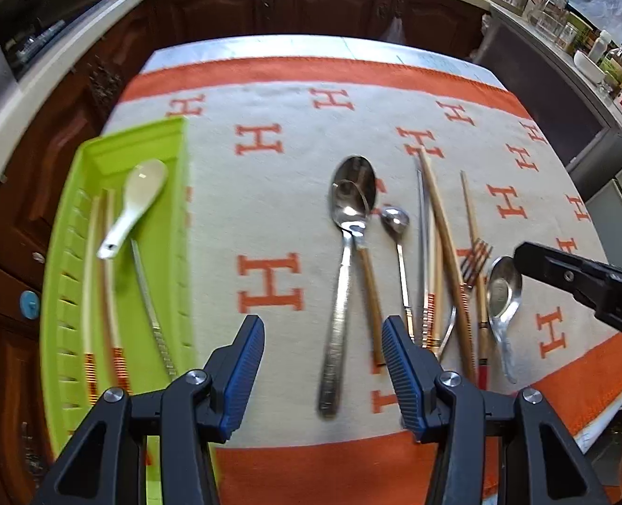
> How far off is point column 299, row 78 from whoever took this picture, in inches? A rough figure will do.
~13 inches
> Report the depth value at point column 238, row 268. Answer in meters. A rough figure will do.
~0.21 meters
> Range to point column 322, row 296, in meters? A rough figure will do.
~0.21 meters
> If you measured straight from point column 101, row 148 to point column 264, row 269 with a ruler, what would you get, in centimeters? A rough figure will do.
~20 centimeters
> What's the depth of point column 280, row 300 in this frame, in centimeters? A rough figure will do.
~21 centimeters
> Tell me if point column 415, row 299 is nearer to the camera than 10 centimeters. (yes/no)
no
